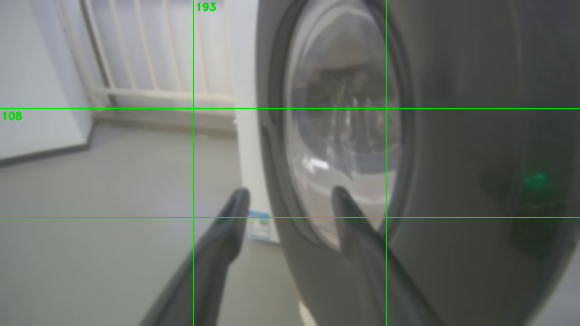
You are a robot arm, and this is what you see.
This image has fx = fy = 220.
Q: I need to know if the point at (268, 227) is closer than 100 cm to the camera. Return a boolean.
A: true
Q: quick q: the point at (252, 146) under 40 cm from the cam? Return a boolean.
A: false
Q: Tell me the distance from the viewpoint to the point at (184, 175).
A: 108.2 cm
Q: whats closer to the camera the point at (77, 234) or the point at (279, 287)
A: the point at (279, 287)
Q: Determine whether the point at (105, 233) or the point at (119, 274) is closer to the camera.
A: the point at (119, 274)
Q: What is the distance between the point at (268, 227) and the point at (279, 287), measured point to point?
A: 21.1 cm
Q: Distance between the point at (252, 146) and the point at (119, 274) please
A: 55.1 cm
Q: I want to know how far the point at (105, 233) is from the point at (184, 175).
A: 41.0 cm
